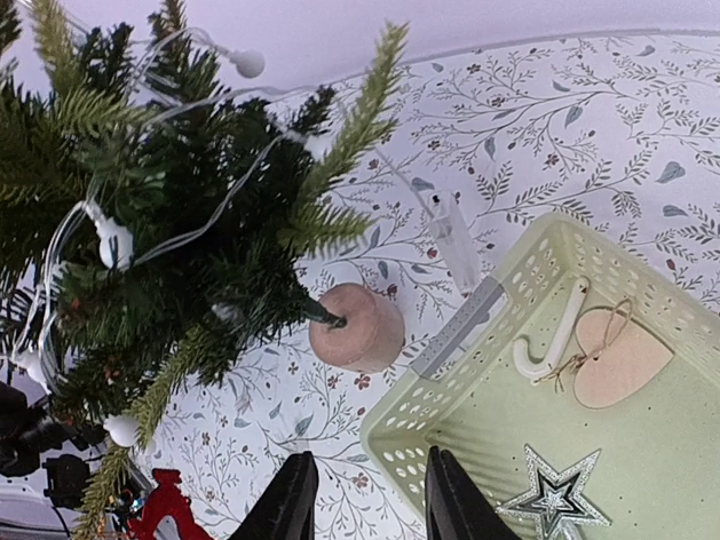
**Question:** How far away from the viewer does pixel (x=386, y=196) sit? Roughly is fine.
**Answer:** around 43 centimeters

**Question:** What's the range from the camera to pixel (x=669, y=462)? Roughly is fine.
**Answer:** around 19 centimeters

**Question:** Depth-wise, which is further back, pixel (x=659, y=199) or pixel (x=440, y=477)?
**Answer:** pixel (x=659, y=199)

**Question:** Give me the depth of pixel (x=151, y=425). Roughly is fine.
**Answer:** around 16 centimeters

**Question:** What's the camera-distance offset of pixel (x=400, y=155) beyond pixel (x=601, y=177)? Roughly is fine.
**Answer:** around 15 centimeters

